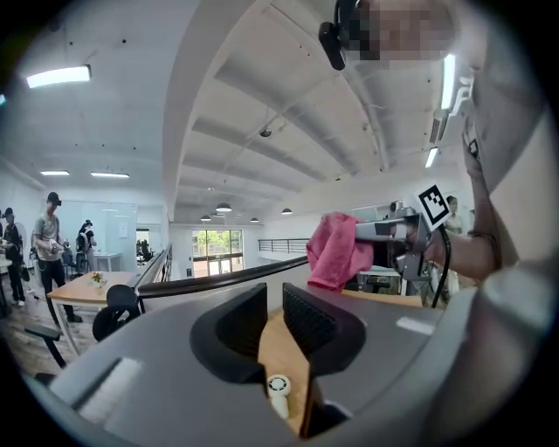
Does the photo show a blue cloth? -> No.
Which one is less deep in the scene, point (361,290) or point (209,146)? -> Point (361,290).
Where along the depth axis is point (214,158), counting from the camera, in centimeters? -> Approximately 368 centimeters.
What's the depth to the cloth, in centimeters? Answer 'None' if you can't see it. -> Approximately 18 centimeters.
